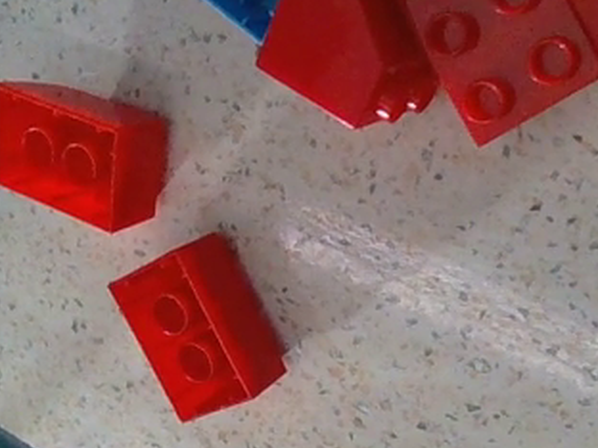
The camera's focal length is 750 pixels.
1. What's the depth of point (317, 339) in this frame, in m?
0.225 metres
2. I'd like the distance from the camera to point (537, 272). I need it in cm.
18.4 centimetres
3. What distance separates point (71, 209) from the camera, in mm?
229 millimetres
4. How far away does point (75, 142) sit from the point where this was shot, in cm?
22.3 centimetres
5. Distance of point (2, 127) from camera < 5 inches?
no
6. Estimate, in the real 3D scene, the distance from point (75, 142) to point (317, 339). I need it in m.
0.090 metres
